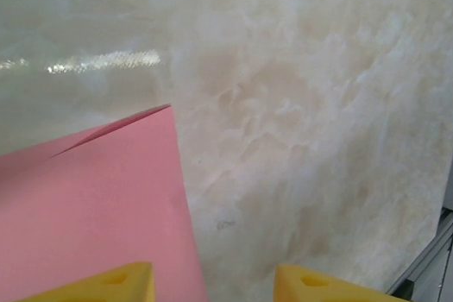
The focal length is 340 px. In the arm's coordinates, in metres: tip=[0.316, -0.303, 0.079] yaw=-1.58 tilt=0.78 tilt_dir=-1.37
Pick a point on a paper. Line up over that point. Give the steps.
Paper: at (49, 215)
Spot straight below the gripper: (111, 209)
Gap right in the picture ≈ -0.023 m
Gap up in the picture ≈ 0.005 m
Picture right, in the arm's axes = (cos(yaw), sin(yaw)) = (cos(-1.58), sin(-1.58)) = (-0.009, -1.000)
Picture up, in the arm's axes = (-sin(yaw), cos(yaw)) = (1.000, -0.009)
Move = gap right × picture right + gap up × picture up = -0.023 × (-0.009, -1.000) + 0.005 × (1.000, -0.009) = (0.005, 0.023) m
New position = tip + move = (0.316, -0.303) + (0.005, 0.023) = (0.321, -0.280) m
Distance to move = √(0.005² + 0.023²) = 0.024 m
Lined up before moving (within 0.02 m)? 0.024 ≥ 0.02, so no
